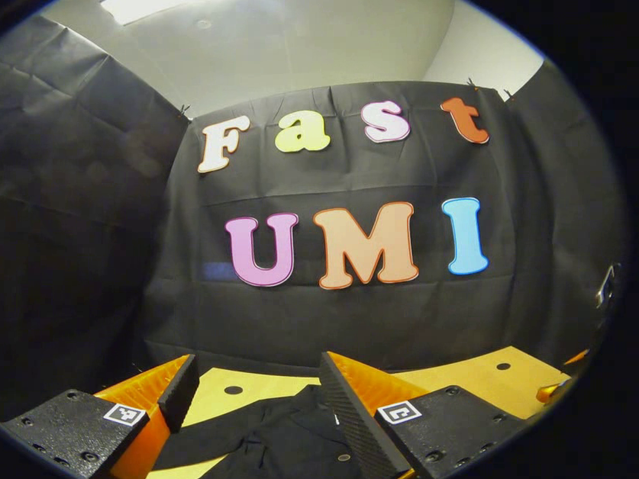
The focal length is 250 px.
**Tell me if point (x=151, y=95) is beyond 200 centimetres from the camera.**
No.

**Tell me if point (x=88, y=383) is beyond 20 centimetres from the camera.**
Yes.

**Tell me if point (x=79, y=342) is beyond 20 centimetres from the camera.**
Yes.

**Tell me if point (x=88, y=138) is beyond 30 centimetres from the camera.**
Yes.

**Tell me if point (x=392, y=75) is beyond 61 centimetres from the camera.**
Yes.

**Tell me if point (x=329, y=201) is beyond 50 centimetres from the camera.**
Yes.

